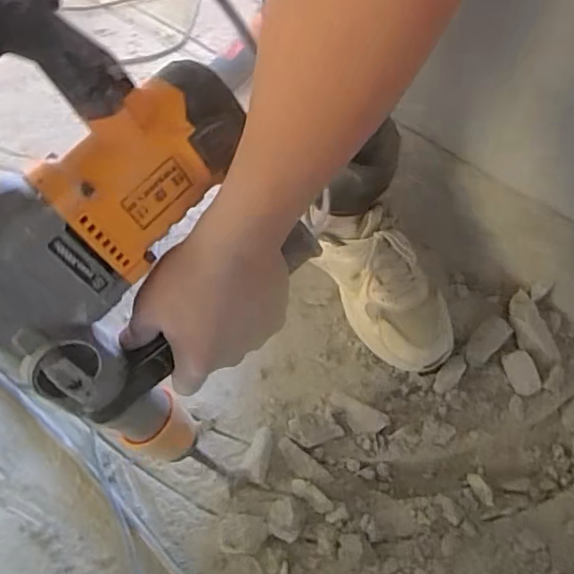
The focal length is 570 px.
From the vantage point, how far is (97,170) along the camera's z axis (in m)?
0.34

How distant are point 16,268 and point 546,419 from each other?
0.61 m

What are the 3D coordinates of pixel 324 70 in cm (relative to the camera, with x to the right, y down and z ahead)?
(1.9, -10.9, 28.5)

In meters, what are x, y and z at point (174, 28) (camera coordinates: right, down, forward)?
(-0.220, -0.504, 1.102)

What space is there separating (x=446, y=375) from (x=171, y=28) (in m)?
0.85

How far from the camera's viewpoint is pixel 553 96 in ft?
1.76

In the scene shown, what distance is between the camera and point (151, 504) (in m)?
0.59

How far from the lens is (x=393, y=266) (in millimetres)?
681

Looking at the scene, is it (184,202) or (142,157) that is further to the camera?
(184,202)

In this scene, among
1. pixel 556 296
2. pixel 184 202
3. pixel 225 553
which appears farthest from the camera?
pixel 556 296

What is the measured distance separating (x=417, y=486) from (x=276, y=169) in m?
0.44

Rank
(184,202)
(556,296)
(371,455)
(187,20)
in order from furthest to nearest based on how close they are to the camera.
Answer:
1. (187,20)
2. (556,296)
3. (371,455)
4. (184,202)

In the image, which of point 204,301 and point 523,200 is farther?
point 523,200

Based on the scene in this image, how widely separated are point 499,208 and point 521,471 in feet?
1.00

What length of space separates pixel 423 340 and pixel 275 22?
453 millimetres

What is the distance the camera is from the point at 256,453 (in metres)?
0.61

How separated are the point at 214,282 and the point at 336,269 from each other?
0.34m

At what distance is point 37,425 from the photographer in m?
0.63

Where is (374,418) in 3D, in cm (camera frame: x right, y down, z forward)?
(9.8, 14.6, 64.4)

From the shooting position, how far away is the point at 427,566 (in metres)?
0.57

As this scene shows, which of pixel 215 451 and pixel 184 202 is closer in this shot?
pixel 184 202

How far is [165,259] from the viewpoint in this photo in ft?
1.28

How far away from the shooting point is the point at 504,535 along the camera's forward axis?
1.918 feet
